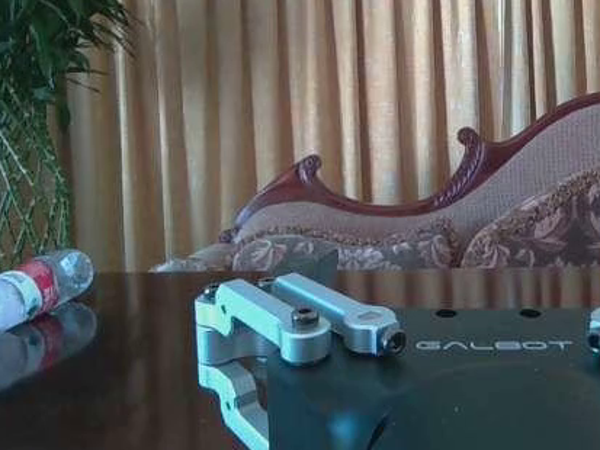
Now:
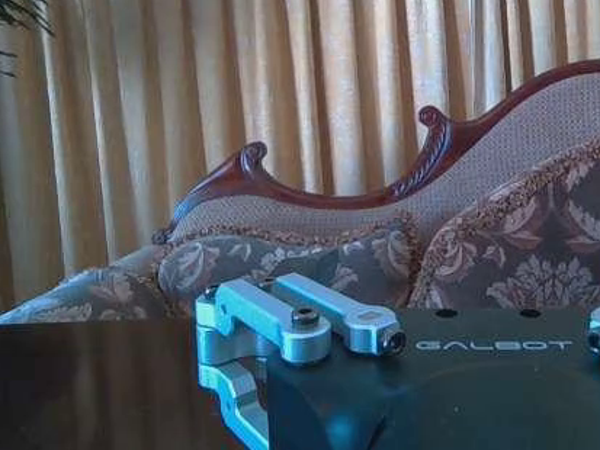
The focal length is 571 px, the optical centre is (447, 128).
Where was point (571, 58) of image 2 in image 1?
[590, 89]
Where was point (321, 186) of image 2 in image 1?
[361, 197]
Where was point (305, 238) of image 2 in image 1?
[359, 239]
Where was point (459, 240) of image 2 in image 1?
[495, 243]
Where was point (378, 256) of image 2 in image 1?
[423, 256]
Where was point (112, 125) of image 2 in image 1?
[175, 137]
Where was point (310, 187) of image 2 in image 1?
[352, 197]
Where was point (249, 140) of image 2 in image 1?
[299, 153]
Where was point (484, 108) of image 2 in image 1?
[511, 131]
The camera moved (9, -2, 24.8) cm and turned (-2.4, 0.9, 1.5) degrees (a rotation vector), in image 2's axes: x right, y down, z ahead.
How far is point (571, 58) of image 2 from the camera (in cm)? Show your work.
Same point in image 1: (590, 89)
Lens distortion: small
Corrected for the turn = (590, 89) rotated by (2.4, -0.9, -1.5) degrees = (580, 61)
Shift in x = 580 - 571 = 9 px, too small to triangulate
Estimated depth ≈ 224.5 cm
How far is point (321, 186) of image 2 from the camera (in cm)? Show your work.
Same point in image 1: (361, 197)
Lens distortion: small
Corrected for the turn = (361, 197) rotated by (2.4, -0.9, -1.5) degrees = (354, 175)
Shift in x = 354 - 321 = 33 px
Pixels from centre = 354 - 447 = -93 px
Depth = (focal length * move right - pixels from centre * move ahead) / shift = (571 * 9 - (-93) * 24.8) / 33 = (5139 - (-2306.4)) / 33 = 7445.4 / 33 = 225.6 cm
